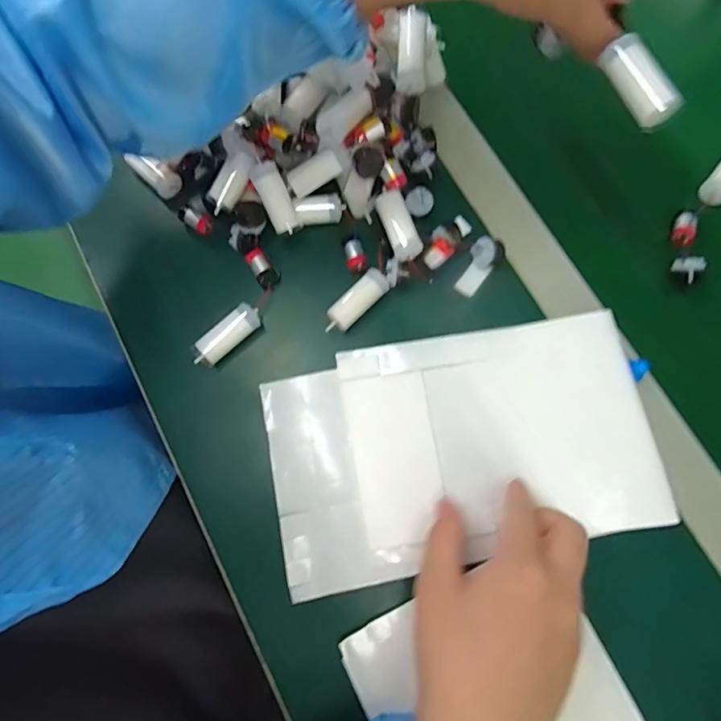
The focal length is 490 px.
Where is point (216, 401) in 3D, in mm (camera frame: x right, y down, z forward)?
(-107, 30, 367)

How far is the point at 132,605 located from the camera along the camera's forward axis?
0.848 feet

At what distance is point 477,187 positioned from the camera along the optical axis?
406 millimetres

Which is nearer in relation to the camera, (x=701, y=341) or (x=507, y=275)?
(x=507, y=275)

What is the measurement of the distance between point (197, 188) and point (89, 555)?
288 mm

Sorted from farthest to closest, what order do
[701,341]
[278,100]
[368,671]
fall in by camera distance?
[701,341] → [278,100] → [368,671]

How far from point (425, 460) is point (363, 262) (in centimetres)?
15.4

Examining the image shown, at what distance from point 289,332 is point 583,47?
0.862ft

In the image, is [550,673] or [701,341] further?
[701,341]

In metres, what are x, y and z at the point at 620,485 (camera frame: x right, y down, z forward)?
(0.178, 0.086, 0.336)

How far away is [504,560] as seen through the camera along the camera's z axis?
0.260 metres

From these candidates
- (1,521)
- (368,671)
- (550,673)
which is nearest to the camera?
(1,521)

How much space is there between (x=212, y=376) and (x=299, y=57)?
21.6cm

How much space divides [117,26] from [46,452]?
0.667 ft

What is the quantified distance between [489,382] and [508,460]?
57 millimetres

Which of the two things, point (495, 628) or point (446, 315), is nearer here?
point (495, 628)

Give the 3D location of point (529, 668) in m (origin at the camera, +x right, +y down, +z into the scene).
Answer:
(0.080, 0.146, 0.233)

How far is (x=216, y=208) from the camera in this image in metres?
0.367

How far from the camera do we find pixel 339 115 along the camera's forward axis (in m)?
0.336

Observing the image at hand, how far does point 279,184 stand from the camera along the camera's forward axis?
0.359 meters

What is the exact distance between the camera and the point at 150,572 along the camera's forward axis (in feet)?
0.892

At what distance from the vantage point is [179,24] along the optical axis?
0.235 meters

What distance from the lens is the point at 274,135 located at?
346 millimetres
